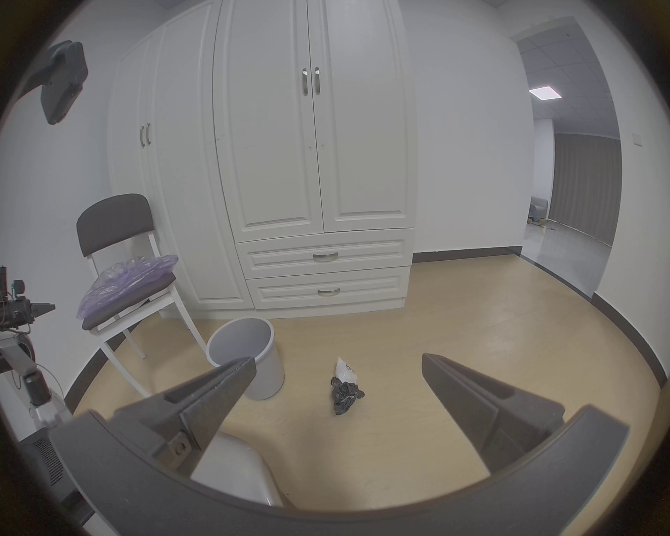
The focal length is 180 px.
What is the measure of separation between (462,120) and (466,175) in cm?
43.5

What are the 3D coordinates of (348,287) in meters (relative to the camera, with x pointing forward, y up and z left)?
(0.864, -0.091, -0.064)

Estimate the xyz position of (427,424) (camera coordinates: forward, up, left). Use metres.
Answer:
(0.419, -0.487, -0.292)

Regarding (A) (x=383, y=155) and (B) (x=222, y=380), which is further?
(A) (x=383, y=155)

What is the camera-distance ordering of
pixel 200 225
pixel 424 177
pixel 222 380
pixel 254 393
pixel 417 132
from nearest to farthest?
pixel 222 380, pixel 254 393, pixel 417 132, pixel 200 225, pixel 424 177

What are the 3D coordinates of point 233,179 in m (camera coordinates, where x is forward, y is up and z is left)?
(0.618, 0.352, 0.401)

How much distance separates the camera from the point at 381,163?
0.625 m

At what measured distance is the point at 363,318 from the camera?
0.915 meters

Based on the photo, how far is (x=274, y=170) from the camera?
61.9 cm

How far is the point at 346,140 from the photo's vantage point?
58.3cm

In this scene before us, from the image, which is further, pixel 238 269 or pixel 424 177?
pixel 424 177

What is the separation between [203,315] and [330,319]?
76.0 cm

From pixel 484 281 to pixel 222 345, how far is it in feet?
5.289

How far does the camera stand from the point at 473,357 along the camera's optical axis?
60.5 cm

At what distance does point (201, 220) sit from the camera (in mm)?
676

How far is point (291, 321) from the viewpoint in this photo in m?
0.921

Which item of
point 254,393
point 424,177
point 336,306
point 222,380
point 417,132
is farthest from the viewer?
point 424,177

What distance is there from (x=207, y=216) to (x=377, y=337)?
3.064ft

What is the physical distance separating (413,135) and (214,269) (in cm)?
105.5

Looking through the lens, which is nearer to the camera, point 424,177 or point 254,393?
point 254,393

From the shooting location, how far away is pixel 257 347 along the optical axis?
2.123ft

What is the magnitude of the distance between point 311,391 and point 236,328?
354 millimetres

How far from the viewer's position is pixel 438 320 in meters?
0.834
